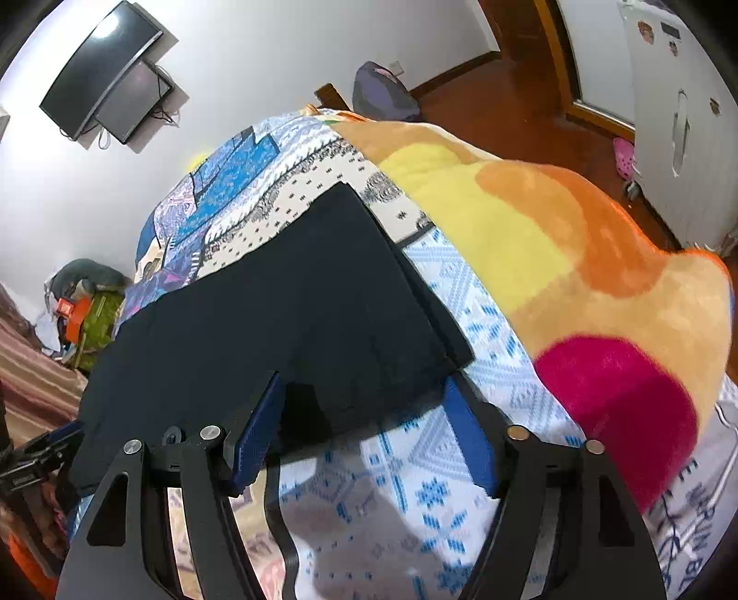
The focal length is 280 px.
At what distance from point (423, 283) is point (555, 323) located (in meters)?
0.070

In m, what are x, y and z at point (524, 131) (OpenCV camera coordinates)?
(0.681, -0.733, 0.886)

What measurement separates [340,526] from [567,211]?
203mm

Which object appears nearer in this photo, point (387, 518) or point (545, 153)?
point (387, 518)

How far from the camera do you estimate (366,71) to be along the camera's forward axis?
1.097 meters

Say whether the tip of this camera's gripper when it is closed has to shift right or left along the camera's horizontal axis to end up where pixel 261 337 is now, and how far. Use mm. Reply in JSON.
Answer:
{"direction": "left", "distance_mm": 57}

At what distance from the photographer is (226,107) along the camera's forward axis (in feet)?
3.598

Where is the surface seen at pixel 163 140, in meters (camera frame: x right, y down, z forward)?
(-1.055, -0.878, 1.043)

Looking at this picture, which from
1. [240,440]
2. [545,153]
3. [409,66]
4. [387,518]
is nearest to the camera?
[240,440]

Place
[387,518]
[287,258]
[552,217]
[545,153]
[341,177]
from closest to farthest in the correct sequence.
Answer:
[387,518] → [552,217] → [287,258] → [341,177] → [545,153]

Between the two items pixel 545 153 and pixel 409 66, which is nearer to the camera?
pixel 545 153

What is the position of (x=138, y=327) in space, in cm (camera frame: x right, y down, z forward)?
(-21.5, 2.0, 21.2)

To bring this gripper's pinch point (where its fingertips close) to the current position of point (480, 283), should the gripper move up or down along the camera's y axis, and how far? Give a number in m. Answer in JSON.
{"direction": "up", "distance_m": 0.048}

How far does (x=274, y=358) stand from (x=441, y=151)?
0.229 meters

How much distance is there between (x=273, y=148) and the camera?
413 millimetres

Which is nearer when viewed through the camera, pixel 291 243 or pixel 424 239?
pixel 424 239

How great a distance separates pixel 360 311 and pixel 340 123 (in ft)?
1.131

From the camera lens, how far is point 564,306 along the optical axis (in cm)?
10.6

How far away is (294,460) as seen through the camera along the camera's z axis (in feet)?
0.390

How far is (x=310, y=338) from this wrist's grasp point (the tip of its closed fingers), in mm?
36

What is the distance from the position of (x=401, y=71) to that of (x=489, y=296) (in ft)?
6.135

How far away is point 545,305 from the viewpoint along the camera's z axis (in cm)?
11.1

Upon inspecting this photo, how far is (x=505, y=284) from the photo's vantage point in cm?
12.6

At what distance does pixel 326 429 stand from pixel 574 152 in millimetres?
1176

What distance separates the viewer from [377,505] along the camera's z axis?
0.315 feet

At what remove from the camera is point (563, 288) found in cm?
11.1

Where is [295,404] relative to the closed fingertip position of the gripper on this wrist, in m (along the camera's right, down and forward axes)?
(-0.031, 0.008, -0.008)
